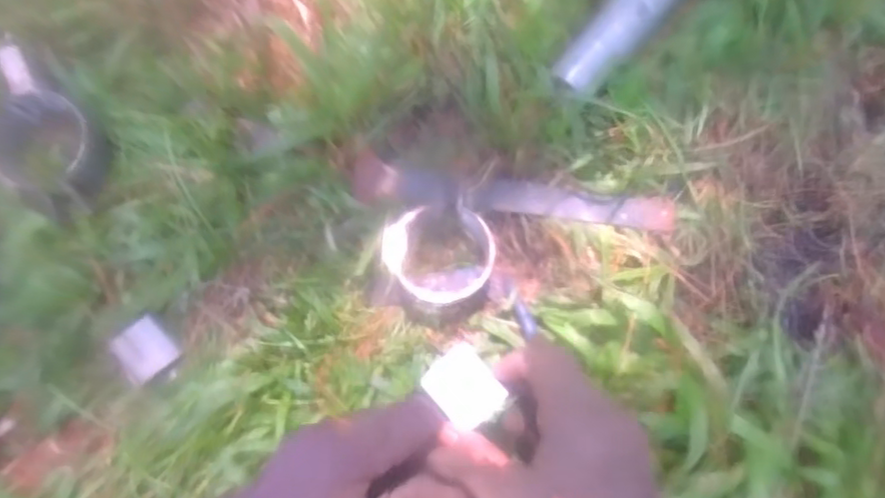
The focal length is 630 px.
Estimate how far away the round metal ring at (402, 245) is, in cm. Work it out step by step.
Endpoints: (381, 254), (496, 254)
True span ~ 9.4 cm
Span in the image = 496 - 381 = 115 px
Distance from the camera = focal length * true span / span in the image = 630 * 9.4 / 115 = 51.5 cm
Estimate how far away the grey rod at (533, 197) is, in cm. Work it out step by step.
Endpoints: (353, 175), (673, 207)
True span ~ 27.5 cm
Span in the image = sqrt((673 - 353)**2 + (207 - 175)**2) = 322 px
Distance from the camera = focal length * true span / span in the image = 630 * 27.5 / 322 = 53.8 cm
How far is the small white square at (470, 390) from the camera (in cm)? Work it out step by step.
Endpoints: (440, 356), (491, 421)
True span ~ 5.3 cm
Span in the image = sqrt((491 - 440)**2 + (421 - 356)**2) = 83 px
Distance from the camera = focal length * true span / span in the image = 630 * 5.3 / 83 = 40.2 cm
